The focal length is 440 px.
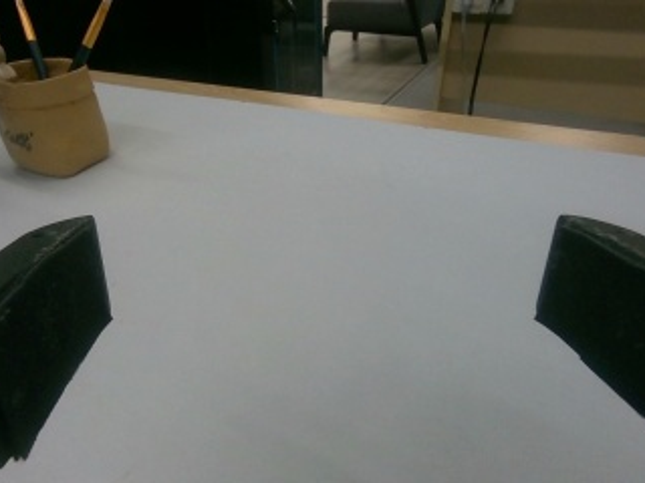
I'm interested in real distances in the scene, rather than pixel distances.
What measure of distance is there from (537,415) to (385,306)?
78 millimetres

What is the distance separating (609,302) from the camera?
7.0 cm

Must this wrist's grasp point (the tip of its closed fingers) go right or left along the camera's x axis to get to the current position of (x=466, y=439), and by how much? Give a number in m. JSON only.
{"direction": "right", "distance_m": 0.052}

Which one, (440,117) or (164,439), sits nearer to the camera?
(164,439)

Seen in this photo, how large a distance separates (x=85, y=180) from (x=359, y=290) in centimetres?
24.7

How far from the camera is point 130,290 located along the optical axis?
23.3 centimetres

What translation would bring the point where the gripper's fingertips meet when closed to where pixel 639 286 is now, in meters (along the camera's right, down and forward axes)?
(0.044, 0.000, -0.048)

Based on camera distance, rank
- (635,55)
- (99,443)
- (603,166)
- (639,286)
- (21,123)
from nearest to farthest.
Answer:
(639,286), (99,443), (21,123), (603,166), (635,55)

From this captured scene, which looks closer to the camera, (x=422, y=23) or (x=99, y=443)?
(x=99, y=443)

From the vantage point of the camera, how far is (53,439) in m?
0.16

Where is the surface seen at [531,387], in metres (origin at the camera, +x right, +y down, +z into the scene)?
(0.084, 0.059, 0.183)

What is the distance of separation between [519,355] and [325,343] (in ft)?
0.28

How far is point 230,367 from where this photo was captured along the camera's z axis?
19.2cm

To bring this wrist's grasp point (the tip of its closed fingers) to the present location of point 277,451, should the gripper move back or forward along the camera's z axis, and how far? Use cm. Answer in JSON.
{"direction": "forward", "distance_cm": 4.8}

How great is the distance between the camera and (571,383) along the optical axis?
0.605 feet

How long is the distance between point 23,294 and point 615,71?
1.61 meters

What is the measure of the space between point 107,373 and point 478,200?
247 millimetres

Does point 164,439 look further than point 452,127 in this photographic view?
No

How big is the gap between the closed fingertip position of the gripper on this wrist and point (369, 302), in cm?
11.6

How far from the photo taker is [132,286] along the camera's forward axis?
23.6cm

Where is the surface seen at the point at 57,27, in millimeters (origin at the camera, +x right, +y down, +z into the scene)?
(-683, -554, 1075)

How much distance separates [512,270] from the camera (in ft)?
0.80

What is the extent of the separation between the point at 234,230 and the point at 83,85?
0.576 feet

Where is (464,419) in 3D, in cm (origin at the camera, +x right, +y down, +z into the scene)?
(5.4, 6.8, 17.1)

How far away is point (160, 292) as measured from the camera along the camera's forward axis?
0.23 meters

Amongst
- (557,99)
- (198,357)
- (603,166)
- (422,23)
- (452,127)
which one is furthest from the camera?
(422,23)

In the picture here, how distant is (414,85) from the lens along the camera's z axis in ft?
9.05
